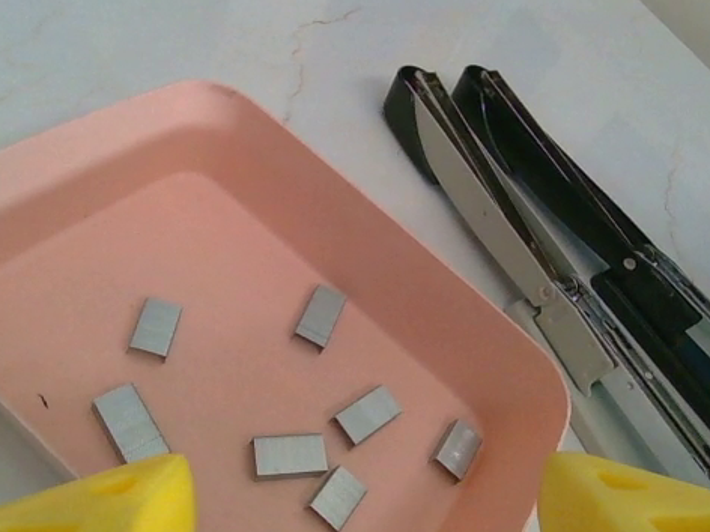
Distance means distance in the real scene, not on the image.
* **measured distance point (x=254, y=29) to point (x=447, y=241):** 6.3 inches.
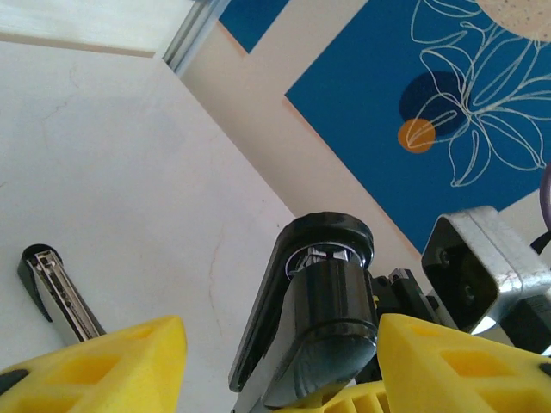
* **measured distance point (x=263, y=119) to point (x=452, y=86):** 13.9 inches.
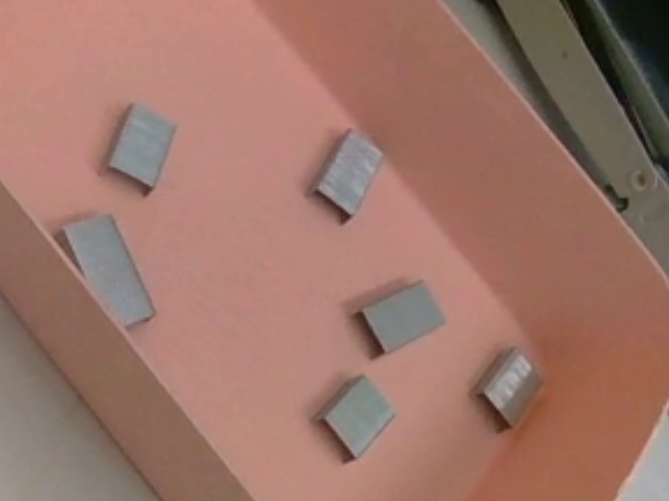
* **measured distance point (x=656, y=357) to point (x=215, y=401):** 4.3 inches.
